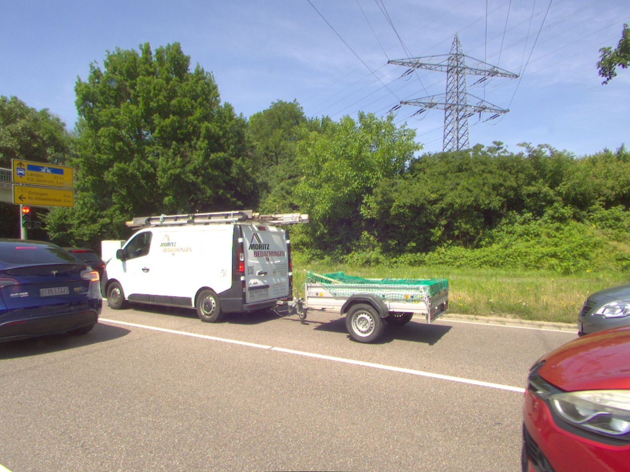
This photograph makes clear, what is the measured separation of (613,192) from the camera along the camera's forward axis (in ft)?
58.3

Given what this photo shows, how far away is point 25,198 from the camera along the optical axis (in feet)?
67.6

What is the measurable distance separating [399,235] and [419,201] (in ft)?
6.93

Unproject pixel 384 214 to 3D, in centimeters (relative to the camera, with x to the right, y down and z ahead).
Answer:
(334, -100, 1875)

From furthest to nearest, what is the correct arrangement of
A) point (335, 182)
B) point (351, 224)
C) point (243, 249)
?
point (351, 224) → point (335, 182) → point (243, 249)

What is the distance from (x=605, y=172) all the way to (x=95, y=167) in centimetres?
2901

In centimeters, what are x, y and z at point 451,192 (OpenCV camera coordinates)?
(624, -189, 1791)

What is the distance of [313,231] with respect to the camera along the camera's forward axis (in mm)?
23071

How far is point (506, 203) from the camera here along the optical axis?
19.3 meters

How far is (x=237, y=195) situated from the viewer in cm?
2742

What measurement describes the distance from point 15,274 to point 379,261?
15.4 meters

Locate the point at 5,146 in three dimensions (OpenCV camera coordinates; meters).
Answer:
(-24.92, -6.97, 30.69)

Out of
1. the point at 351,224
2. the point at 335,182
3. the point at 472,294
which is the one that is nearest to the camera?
the point at 472,294

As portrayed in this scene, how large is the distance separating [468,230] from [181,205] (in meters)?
16.5

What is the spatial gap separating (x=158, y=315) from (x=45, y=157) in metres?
35.2

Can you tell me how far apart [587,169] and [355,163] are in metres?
12.2

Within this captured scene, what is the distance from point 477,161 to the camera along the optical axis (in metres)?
18.3

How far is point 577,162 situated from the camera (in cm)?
2162

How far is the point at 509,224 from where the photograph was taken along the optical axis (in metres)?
18.4

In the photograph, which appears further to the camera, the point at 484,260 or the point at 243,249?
the point at 484,260

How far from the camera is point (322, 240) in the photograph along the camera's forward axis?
2237 centimetres

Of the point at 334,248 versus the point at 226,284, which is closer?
the point at 226,284
